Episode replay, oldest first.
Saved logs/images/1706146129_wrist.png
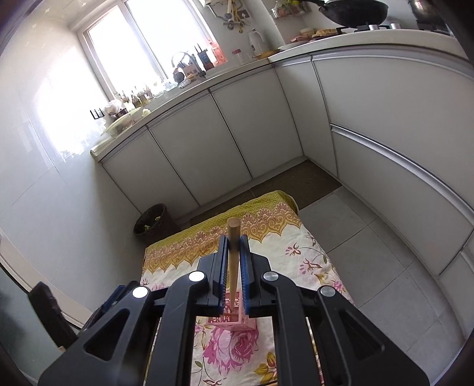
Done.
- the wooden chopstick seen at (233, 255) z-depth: 4.9 in
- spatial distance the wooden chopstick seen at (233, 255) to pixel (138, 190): 44.8 in
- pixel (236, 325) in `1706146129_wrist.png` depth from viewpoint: 11.5 in
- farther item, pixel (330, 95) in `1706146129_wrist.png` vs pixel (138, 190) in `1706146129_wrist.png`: Pixel (138, 190) in `1706146129_wrist.png`
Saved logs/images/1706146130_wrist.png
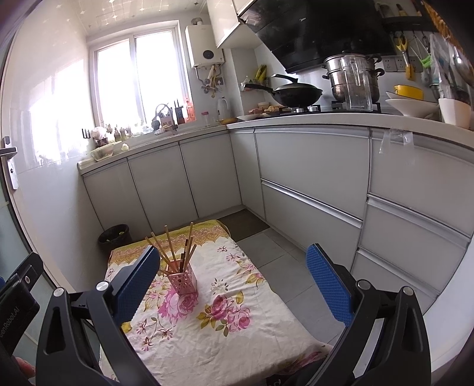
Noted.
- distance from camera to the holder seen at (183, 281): 20.1 in
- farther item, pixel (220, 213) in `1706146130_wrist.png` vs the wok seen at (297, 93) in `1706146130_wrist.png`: Pixel (220, 213) in `1706146130_wrist.png`
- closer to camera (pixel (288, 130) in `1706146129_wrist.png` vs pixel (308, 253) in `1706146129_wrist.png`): Pixel (308, 253) in `1706146129_wrist.png`
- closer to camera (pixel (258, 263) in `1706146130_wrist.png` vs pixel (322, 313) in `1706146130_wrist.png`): Pixel (322, 313) in `1706146130_wrist.png`
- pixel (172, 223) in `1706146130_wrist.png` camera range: 55.3 in
